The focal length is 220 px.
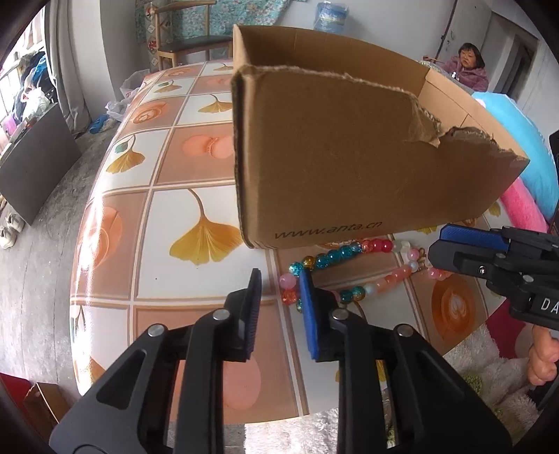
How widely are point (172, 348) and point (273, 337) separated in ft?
0.215

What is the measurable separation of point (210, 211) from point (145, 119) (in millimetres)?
194

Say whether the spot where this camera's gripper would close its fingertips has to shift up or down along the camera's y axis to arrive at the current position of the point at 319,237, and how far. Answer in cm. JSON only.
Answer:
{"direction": "up", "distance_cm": 2.5}

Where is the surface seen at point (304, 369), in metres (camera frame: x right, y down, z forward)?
(0.013, 0.086, 0.104)

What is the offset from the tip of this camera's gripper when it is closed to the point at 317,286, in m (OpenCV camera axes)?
(0.024, 0.007, 0.004)

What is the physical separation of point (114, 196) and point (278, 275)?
0.535 feet

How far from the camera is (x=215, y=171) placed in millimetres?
181

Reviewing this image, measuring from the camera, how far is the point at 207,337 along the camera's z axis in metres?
0.064

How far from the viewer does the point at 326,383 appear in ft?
0.326

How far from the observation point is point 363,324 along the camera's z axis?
0.069 metres

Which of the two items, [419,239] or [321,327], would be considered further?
[419,239]

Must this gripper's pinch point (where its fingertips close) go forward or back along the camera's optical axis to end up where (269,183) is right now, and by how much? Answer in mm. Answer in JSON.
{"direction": "back", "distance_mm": 43}

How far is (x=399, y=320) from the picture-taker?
0.124 metres

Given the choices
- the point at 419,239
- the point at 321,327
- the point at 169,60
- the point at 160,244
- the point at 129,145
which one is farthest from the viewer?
the point at 169,60

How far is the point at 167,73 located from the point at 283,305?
0.511 metres

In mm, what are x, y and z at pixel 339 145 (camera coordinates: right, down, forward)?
(22, -29, 74)

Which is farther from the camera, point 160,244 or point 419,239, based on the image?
point 419,239

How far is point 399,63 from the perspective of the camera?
0.217 meters

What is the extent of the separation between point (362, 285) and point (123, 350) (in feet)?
0.556

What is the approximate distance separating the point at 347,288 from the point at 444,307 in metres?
0.095

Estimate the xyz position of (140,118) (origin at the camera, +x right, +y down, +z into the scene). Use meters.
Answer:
(-0.196, -0.145, 0.225)

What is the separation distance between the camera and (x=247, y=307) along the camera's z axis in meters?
0.086

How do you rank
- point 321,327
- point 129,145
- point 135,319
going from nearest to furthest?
point 321,327 < point 135,319 < point 129,145

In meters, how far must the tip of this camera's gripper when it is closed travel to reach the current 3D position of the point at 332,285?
0.035

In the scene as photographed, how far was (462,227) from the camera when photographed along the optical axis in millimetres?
116

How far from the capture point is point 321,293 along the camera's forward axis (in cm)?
9.6

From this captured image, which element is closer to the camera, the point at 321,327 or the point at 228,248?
the point at 321,327
